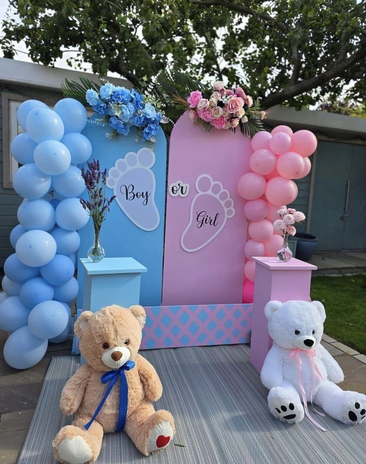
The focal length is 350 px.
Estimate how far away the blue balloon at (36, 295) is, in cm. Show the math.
Edge pixels: (21, 301), (52, 286)
Real span ≈ 23.1 cm
Span in the image = √((52 − 21)² + (301 − 286)²) = 34 px
Distance from the camera = focal length × real span / span in the image = 350 × 23.1 / 34 = 237.8 cm
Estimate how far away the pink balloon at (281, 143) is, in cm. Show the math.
Edge pixels: (279, 132), (279, 155)
Real span ≈ 18.7 cm
Span in the image = 155 − 132 = 23 px
Distance from the camera = focal length × real span / span in the image = 350 × 18.7 / 23 = 284.6 cm
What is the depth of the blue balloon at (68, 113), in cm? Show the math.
Edge pixels: (67, 98), (67, 133)
Real span ≈ 25.1 cm
Span in the image = 133 − 98 = 35 px
Distance from the camera = focal length × real span / span in the image = 350 × 25.1 / 35 = 251.0 cm
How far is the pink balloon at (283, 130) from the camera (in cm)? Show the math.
Edge pixels: (271, 131), (292, 132)
Real span ≈ 18.3 cm
Span in the image = √((292 − 271)² + (132 − 131)²) = 21 px
Distance from the camera = focal length × real span / span in the image = 350 × 18.3 / 21 = 305.0 cm
